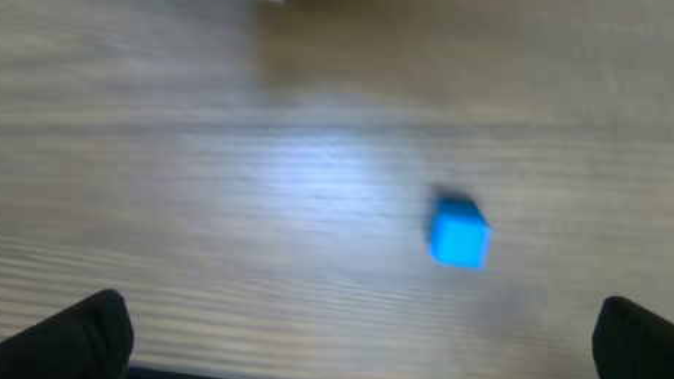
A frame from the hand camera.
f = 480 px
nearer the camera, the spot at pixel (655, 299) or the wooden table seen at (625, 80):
the wooden table seen at (625, 80)
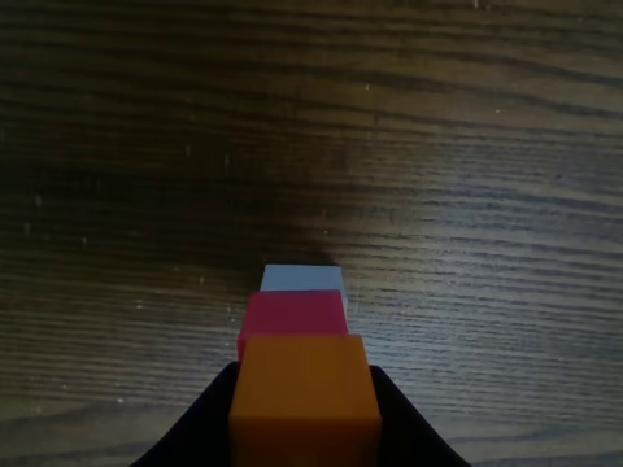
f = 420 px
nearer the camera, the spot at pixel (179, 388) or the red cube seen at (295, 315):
the red cube seen at (295, 315)
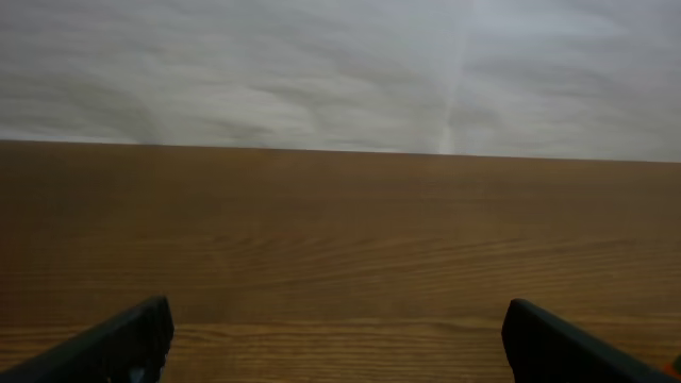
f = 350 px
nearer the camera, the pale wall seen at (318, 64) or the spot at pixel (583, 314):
the spot at pixel (583, 314)
